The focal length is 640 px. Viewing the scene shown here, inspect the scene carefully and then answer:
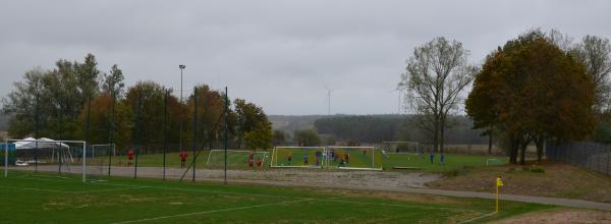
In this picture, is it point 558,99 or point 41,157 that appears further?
point 41,157

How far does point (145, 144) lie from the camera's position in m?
79.8

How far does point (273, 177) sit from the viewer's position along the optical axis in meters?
39.2

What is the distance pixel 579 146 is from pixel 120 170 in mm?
30244

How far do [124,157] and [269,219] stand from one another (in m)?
52.7

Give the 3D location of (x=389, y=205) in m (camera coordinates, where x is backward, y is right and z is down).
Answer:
(-23.58, 3.09, 3.43)

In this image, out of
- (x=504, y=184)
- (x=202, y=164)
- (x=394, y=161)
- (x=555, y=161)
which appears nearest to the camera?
(x=504, y=184)

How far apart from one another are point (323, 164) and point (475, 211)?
30.4 metres

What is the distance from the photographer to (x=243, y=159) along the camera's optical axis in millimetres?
54750

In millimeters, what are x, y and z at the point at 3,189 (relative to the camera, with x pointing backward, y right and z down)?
(-27125, -12774, 3296)

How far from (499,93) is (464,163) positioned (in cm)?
2149

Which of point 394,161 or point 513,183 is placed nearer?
point 513,183

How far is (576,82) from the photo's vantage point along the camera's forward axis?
40.3 m

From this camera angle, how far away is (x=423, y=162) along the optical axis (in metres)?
64.6

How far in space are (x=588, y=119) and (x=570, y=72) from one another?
12.4 feet

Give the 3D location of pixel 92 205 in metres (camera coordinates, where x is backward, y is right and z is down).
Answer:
(-21.78, -7.25, 3.17)

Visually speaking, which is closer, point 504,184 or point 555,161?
point 504,184

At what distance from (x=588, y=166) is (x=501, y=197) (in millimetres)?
12931

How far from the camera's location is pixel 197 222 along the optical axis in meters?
17.6

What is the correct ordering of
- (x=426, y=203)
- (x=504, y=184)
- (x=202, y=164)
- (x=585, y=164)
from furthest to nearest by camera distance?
1. (x=202, y=164)
2. (x=585, y=164)
3. (x=504, y=184)
4. (x=426, y=203)

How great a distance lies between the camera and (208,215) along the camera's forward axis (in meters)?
19.4

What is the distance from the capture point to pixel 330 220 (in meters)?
18.7

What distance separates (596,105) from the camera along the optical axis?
66.2 metres
